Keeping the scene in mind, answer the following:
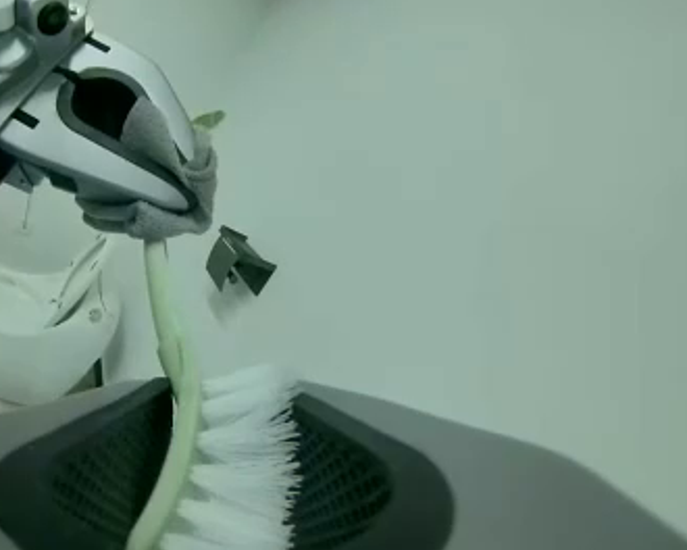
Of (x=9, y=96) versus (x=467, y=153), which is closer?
(x=9, y=96)

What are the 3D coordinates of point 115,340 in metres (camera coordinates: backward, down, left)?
(-1.208, 0.349, 1.021)

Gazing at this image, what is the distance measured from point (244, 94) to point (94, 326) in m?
1.14

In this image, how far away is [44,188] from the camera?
1.05 metres

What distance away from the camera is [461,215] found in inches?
22.82

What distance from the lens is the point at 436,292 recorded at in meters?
0.57

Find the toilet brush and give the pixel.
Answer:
(177, 521)

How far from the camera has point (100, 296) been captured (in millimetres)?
905

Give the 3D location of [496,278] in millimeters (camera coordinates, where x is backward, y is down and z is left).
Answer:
(-522, 9, -244)

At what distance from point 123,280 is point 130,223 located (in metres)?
1.50

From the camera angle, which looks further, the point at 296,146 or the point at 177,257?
the point at 177,257

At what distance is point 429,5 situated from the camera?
2.393 ft

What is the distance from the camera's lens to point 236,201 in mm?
978

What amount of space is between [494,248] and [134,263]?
1.43 metres

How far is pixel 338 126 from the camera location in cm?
81.3

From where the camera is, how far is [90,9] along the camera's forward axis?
2.639ft

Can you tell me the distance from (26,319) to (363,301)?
121.4 cm

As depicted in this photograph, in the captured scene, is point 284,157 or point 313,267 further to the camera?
point 284,157
